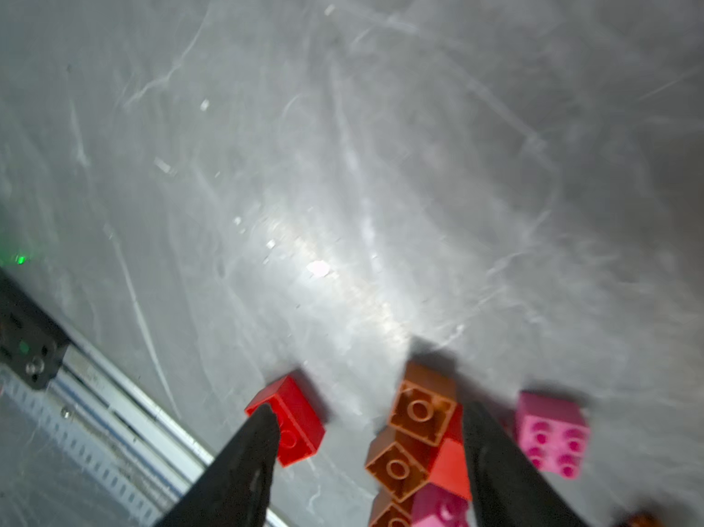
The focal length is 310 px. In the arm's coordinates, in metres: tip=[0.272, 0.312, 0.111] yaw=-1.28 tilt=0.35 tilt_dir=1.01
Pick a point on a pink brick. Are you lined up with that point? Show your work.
Pink brick: pixel (552, 432)
Where the gripper would land: (404, 301)
Error right in the image ≈ 0.082 m
Error up in the image ≈ -0.056 m
Image right, in the arm's axes = (cos(yaw), sin(yaw)) = (cos(-1.28), sin(-1.28)) = (0.287, -0.958)
Image up, in the arm's axes = (-sin(yaw), cos(yaw)) = (0.958, 0.287)
Move = error right × image right + error up × image up = 0.082 × (0.287, -0.958) + (-0.056) × (0.958, 0.287) = (-0.030, -0.095) m
Target = tip + move = (0.272, 0.312) + (-0.030, -0.095) = (0.242, 0.217) m
Length of the move = √((-0.030)² + (-0.095)²) = 0.100 m
Lined up (within 0.02 m)? 0.100 ≥ 0.02, so no
